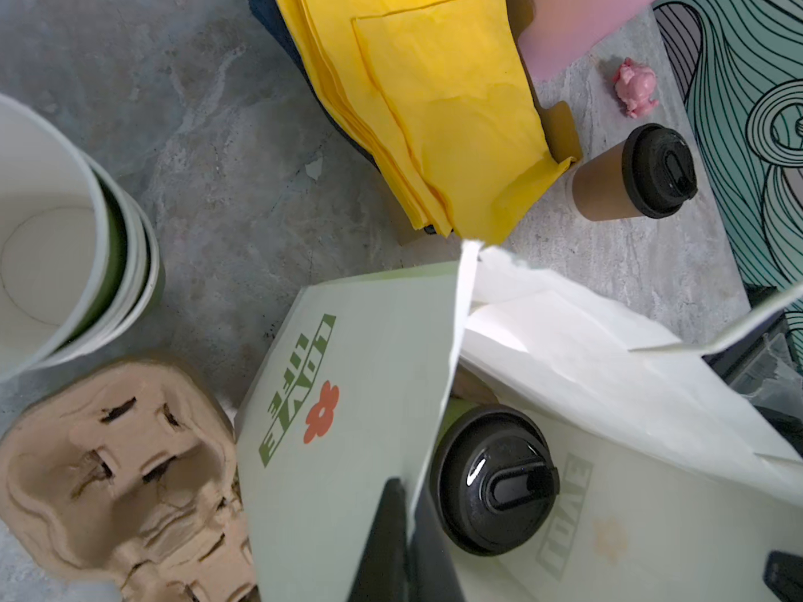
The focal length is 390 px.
Input: Need to know how long the plush toy is before moving on.
Output: around 0.069 m
Input: What's the straight distance from the plush toy at [633, 81] over to the black lid at [656, 159]?
Output: around 0.163 m
